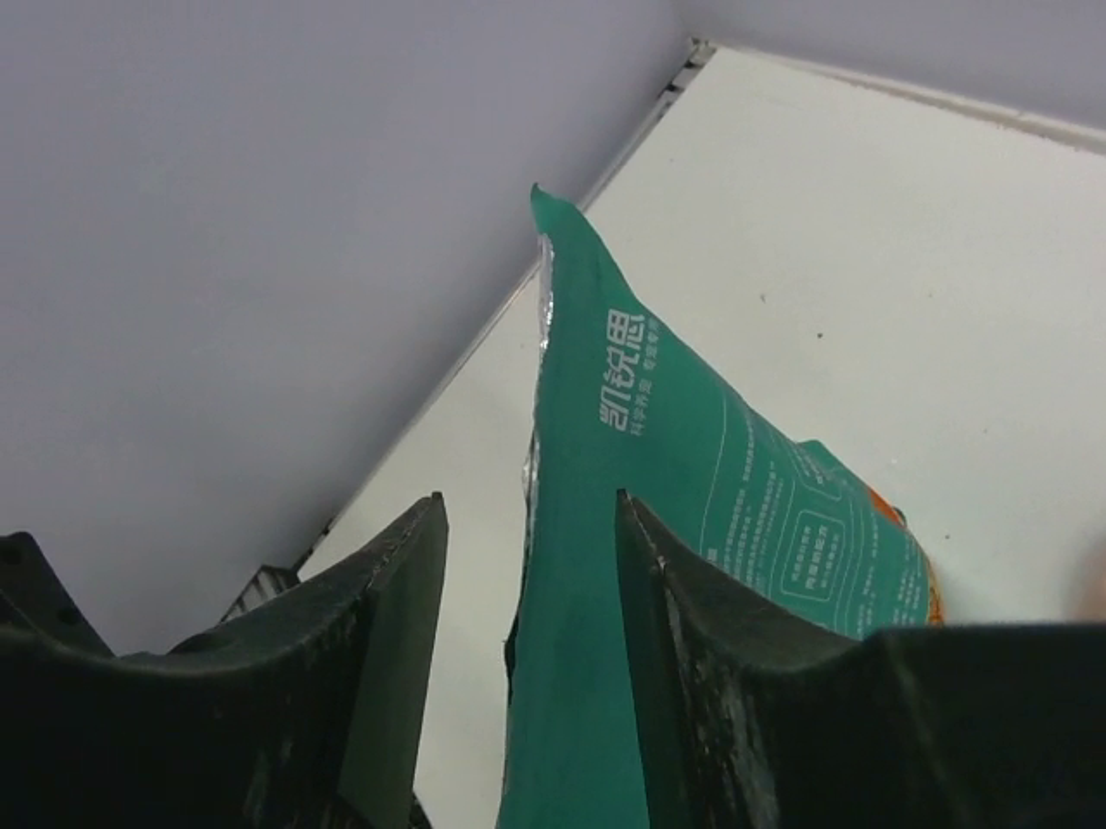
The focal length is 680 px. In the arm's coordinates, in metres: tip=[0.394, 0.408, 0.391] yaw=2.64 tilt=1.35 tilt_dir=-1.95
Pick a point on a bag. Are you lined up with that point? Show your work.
Bag: pixel (635, 415)
Going straight down, the gripper lands at: (603, 545)
Error right in the image: about 0.006 m
Error up in the image: about 0.042 m
Image right, in the arm's axes = (cos(yaw), sin(yaw)) = (cos(2.64), sin(2.64)) = (-0.877, 0.481)
Image up, in the arm's axes = (-sin(yaw), cos(yaw)) = (-0.481, -0.877)
Move = error right * image right + error up * image up = 0.006 * (-0.877, 0.481) + 0.042 * (-0.481, -0.877) = (-0.025, -0.034) m
Target = tip + move = (0.394, 0.408) + (-0.025, -0.034) = (0.369, 0.374) m
Distance to move = sqrt((-0.025)^2 + (-0.034)^2) = 0.042 m
Lined up (within 0.02 m)? 0.042 >= 0.02, so no
